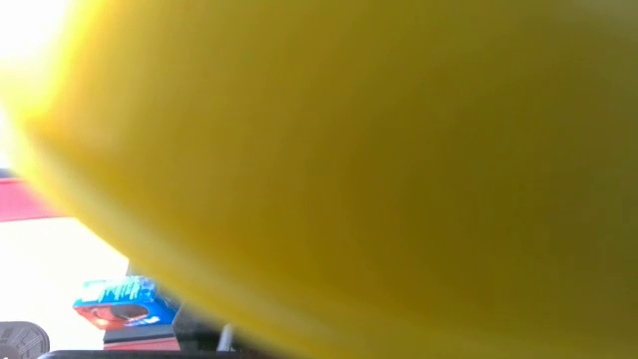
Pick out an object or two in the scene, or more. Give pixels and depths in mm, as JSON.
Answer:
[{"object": "blue packet", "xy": [118, 304], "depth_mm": 489}]

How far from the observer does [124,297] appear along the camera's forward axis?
0.490 m

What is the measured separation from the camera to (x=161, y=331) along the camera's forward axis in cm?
52.2

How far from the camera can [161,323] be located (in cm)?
52.8
